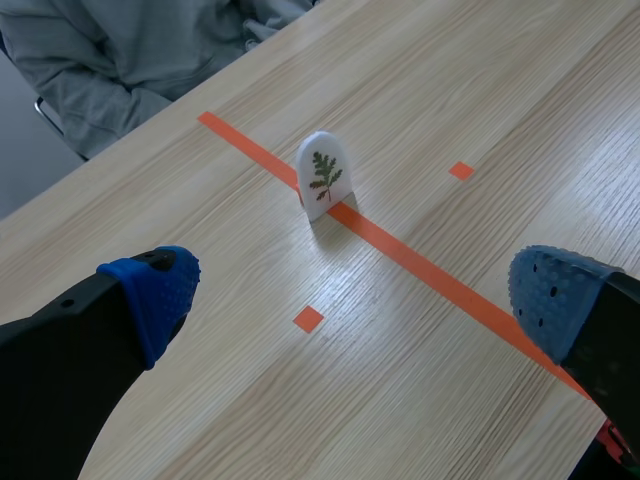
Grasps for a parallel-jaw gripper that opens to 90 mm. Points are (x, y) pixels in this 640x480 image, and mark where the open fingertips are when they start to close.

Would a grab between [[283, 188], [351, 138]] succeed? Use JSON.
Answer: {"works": true}

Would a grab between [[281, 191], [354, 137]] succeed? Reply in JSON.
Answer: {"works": true}

